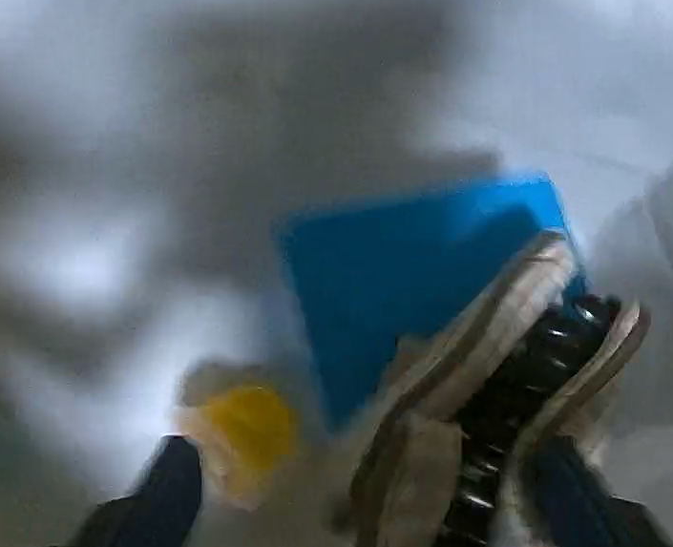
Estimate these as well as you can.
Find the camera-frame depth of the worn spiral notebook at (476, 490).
11.1 centimeters.
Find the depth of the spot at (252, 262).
21.8 centimeters.
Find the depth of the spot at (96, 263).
20.9 centimeters.
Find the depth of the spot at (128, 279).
21.2 centimeters.
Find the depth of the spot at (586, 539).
8.5 centimeters.
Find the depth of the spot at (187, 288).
21.7 centimeters.
